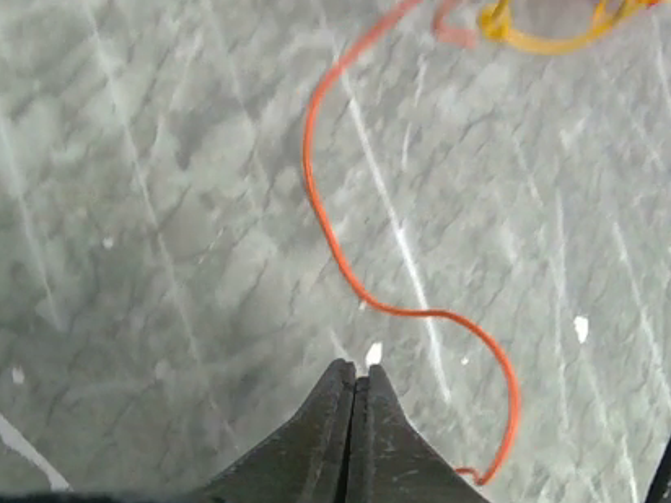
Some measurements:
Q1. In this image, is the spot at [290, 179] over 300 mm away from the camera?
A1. no

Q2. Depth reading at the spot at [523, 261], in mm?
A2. 259

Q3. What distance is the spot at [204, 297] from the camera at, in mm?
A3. 181

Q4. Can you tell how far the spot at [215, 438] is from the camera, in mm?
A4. 174

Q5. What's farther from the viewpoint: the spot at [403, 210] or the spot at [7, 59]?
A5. spot at [403, 210]

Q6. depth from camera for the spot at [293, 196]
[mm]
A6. 205

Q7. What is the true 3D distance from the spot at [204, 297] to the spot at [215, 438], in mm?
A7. 36

